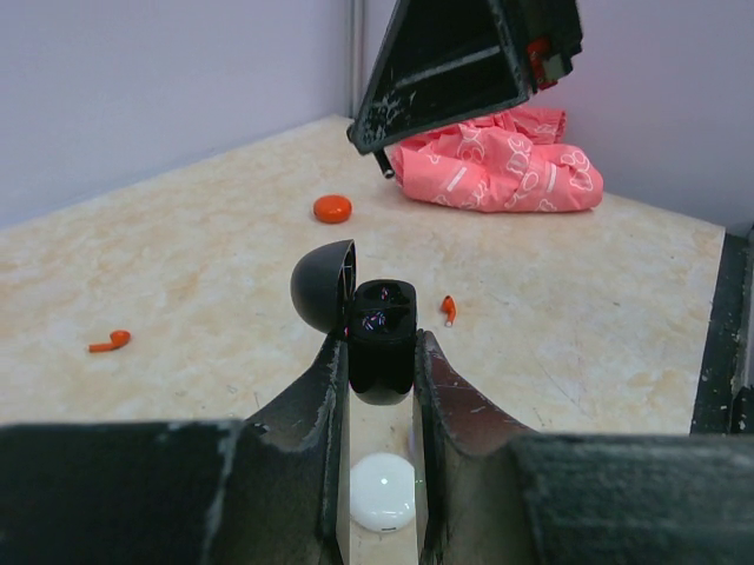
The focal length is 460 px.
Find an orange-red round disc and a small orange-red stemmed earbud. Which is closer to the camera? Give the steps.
Orange-red round disc: pixel (333, 208), depth ~ 57.4 cm
Small orange-red stemmed earbud: pixel (119, 338), depth ~ 39.0 cm
Comparison: 39.0 < 57.4
Closer to the camera: small orange-red stemmed earbud
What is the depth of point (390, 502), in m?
0.279
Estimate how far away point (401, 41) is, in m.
0.185
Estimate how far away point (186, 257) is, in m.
0.504
